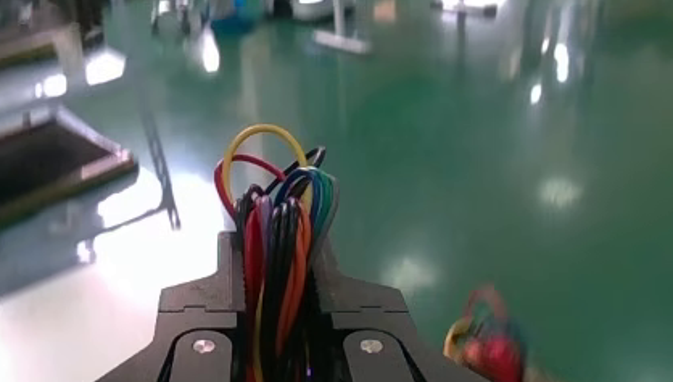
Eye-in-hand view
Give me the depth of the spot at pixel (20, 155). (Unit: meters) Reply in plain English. Relative to the camera, the spot at pixel (20, 155) sits at a depth of 1.930 meters.
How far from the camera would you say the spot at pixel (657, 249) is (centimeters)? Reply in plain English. The spot at pixel (657, 249) is at a depth of 214.7 centimeters.
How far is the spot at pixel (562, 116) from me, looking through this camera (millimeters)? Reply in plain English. The spot at pixel (562, 116) appears at a camera distance of 2973 millimeters.
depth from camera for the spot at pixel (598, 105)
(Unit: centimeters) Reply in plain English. The z-distance from the camera to the spot at pixel (598, 105) is 304.5 centimeters.
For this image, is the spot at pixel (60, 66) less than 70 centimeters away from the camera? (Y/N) N
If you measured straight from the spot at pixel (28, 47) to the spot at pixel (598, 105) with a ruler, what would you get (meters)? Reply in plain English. The spot at pixel (28, 47) and the spot at pixel (598, 105) sit about 2.257 meters from each other.
